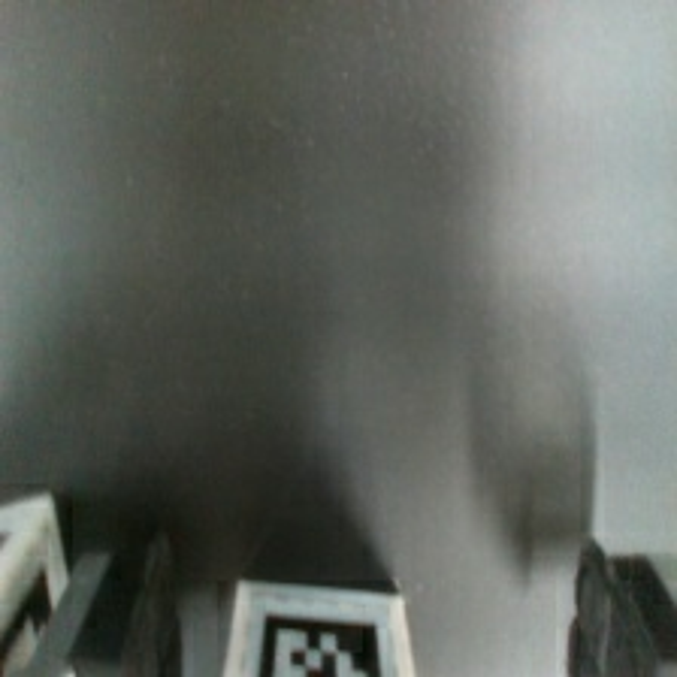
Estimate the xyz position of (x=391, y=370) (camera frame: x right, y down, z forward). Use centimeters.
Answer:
(0.9, 0.4, 8.5)

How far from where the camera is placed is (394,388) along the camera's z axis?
0.086 m

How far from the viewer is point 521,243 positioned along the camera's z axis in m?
0.083

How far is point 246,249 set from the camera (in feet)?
0.265

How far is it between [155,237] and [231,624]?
43mm

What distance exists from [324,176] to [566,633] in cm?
6.9

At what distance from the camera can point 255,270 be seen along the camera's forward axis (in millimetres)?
81

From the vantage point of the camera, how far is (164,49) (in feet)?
0.248

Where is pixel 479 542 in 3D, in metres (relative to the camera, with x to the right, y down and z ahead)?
(0.026, 0.022, 0.091)

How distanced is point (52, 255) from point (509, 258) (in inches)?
3.04

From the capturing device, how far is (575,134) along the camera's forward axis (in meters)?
0.081

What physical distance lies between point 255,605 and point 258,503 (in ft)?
0.033

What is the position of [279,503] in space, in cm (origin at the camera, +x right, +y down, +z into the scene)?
(-1.2, 1.8, 8.8)

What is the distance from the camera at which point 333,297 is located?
0.271 feet

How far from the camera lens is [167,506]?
3.42 inches

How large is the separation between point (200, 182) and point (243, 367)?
19 mm

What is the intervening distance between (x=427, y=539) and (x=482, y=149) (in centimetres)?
4.1

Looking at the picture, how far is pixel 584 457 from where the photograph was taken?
89 mm
